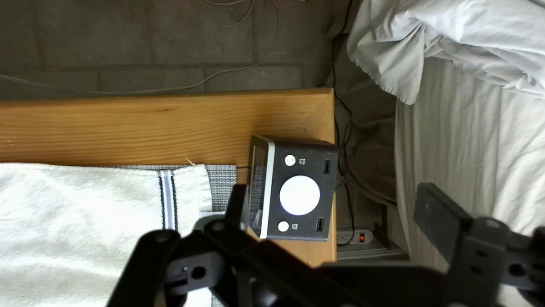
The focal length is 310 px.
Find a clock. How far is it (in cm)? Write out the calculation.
Position in the image: (313, 170)
Edge pixels: (287, 239), (295, 140)
Size in pixels = √((295 − 287)² + (239 − 140)²) = 99 px
Physical size ≈ 9.9 cm
Depth = focal length × physical size / size in pixels = 310 × 9.9 / 99 = 31.0 cm
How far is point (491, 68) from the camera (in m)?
0.412
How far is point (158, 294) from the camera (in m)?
0.083
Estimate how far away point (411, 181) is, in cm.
65.9
